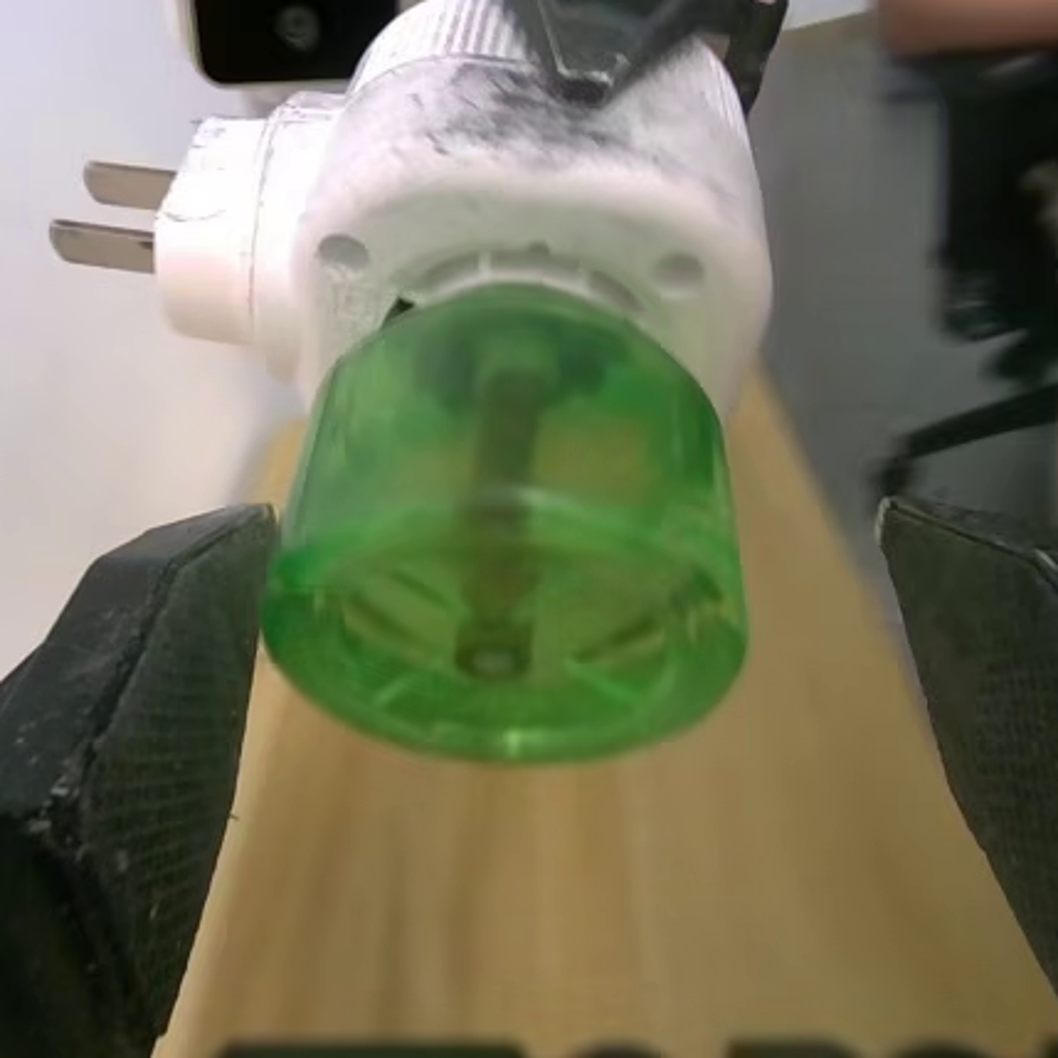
Prompt: Width across the green liquid bottle, please.
Response: Around 4.3 centimetres, I'd say.

Prompt: distance camera the green liquid bottle
Response: 8.9 centimetres or so.

